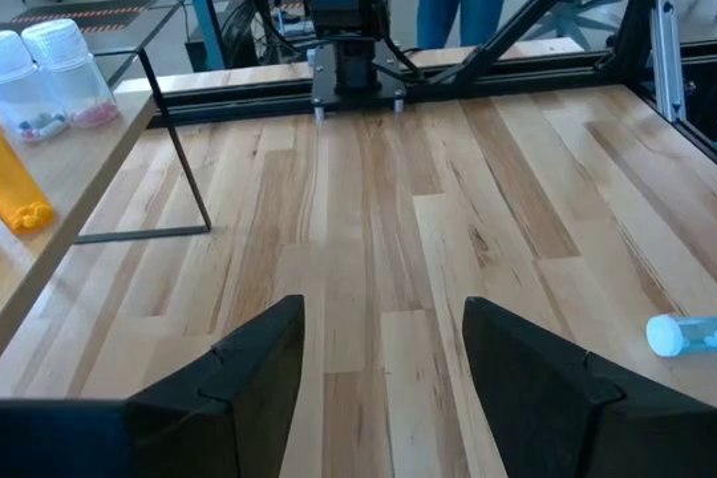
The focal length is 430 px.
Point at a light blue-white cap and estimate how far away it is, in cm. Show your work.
Position in the image: (664, 336)
Endpoints: (658, 317), (671, 356)
Size in pixels = √((671 - 658)² + (356 - 317)²) = 41 px
Actual size ≈ 2.6 cm
Distance = focal length · actual size / size in pixels = 430 · 2.6 / 41 = 27.3 cm
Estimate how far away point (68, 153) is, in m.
0.27
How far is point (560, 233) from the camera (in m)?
0.38
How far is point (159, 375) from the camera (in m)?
0.31
